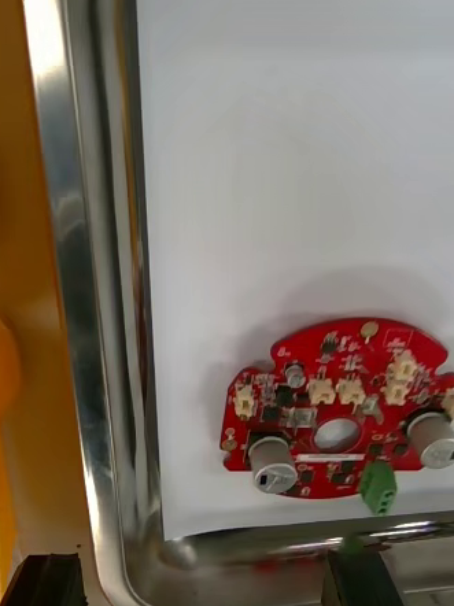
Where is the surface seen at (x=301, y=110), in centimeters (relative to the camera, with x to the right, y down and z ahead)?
(2.4, -6.2, 17.5)

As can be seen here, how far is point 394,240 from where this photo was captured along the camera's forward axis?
19.4cm

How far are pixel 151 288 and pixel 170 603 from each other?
0.406 feet

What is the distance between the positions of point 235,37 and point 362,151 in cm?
5.5

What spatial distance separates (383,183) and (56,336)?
0.415 ft

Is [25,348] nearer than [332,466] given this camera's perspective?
Yes

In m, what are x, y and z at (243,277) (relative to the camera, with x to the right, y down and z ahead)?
(0.006, -0.009, 0.191)

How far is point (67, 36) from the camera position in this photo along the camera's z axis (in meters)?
0.13

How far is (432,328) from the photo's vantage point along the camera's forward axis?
0.682 ft

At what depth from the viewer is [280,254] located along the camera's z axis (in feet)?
0.62

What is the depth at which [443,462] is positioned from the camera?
0.20m

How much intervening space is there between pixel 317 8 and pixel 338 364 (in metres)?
0.12

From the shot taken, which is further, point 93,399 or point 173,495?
point 173,495

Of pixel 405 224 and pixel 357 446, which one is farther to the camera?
pixel 357 446

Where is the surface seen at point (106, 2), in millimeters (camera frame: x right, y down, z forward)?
(-33, -83, 148)

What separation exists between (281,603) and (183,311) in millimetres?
123

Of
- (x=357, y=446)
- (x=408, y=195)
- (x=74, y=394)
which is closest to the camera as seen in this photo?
(x=74, y=394)

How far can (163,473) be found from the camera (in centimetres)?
21.4

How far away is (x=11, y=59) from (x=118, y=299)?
0.261 feet

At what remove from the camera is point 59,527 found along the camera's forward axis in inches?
8.67

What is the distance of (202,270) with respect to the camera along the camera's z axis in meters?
0.19

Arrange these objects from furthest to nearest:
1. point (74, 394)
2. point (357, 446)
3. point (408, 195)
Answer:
point (357, 446) > point (408, 195) > point (74, 394)

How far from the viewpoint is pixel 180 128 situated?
17.2 cm
